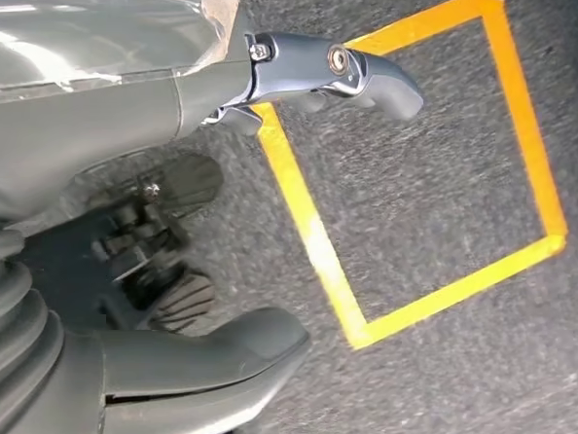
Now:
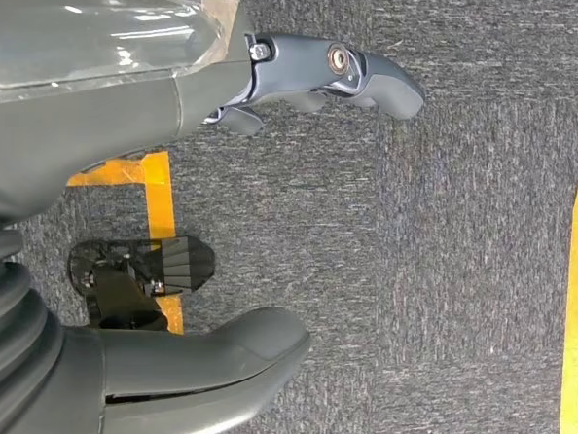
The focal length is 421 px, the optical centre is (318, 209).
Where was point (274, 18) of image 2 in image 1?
out of view
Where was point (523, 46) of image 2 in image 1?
out of view
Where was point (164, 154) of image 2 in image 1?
hidden
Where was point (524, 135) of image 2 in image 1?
out of view
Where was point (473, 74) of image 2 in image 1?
out of view
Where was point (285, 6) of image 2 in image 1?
out of view
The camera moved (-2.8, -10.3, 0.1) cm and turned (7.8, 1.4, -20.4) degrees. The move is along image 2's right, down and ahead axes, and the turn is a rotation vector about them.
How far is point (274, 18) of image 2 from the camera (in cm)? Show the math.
Match in image 1: out of view, so can't triangulate
Estimated depth ≈ 60.9 cm
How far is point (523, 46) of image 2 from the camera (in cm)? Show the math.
Match in image 1: out of view, so can't triangulate
Estimated depth ≈ 68.9 cm
